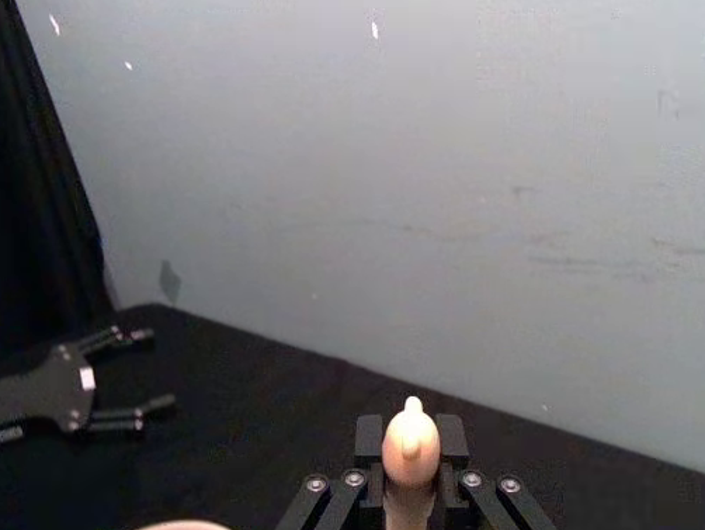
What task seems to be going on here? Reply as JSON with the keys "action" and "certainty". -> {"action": "gripping or holding up a small object", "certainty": "the grip is clear, but the goal is not"}
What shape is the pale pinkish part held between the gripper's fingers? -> It is rounded like an egg, with a small nub sticking up at the top.
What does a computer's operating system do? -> It manages the computer's hardware and lets other programs run on it.
Distance of the spot at pixel (x=127, y=307) from the lens? I need it in cm. Answer in a sentence. -> From the lens, the spot at pixel (x=127, y=307) is about 103 cm away.
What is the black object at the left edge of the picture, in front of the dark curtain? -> It looks like another robot gripper with two open fingers.
Camera-to-spot at pixel (x=243, y=92) range? I need it in cm. Answer in a sentence. -> The spot at pixel (x=243, y=92) appears at a camera distance of 62 cm.
Range to the spot at pixel (x=33, y=55)? I need it in cm. Answer in a sentence. -> The spot at pixel (x=33, y=55) appears at a camera distance of 91 cm.
Which one is more in the foreground, the spot at (x=412, y=442) or the spot at pixel (x=447, y=263)? Answer in a sentence. -> Of the two, the spot at (x=412, y=442) and the spot at pixel (x=447, y=263), the one nearest the camera is the spot at (x=412, y=442).
